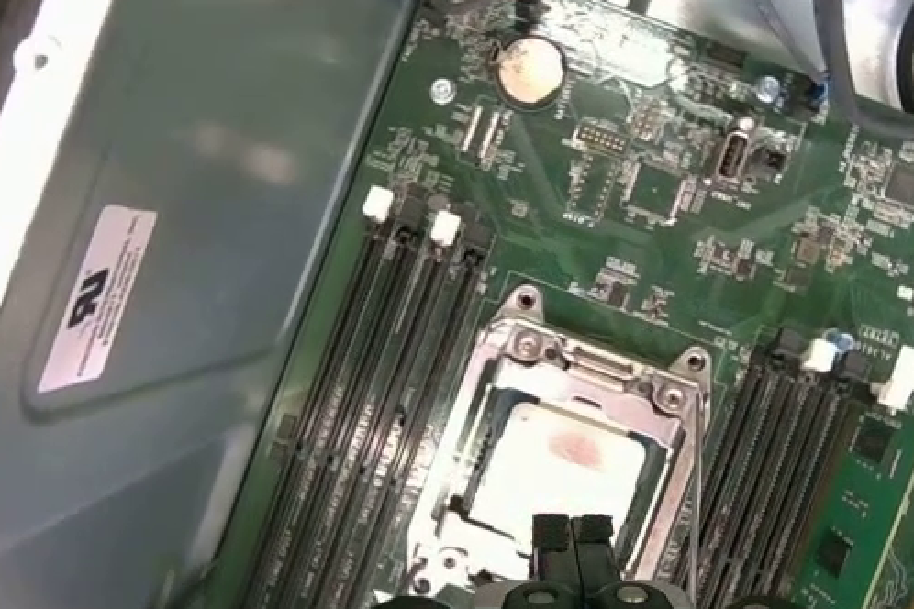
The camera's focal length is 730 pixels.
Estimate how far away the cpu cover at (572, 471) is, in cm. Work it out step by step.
Real span ≈ 7.7 cm
Opposite edges: (446, 426), (681, 511)
Apparent span = √((681 − 446)² + (511 − 426)²) = 250 px
Depth = focal length × real span / apparent span = 730 × 7.7 / 250 = 22.5 cm
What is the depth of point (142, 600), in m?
0.188
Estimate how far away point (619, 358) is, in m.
0.220
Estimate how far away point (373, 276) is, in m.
0.221
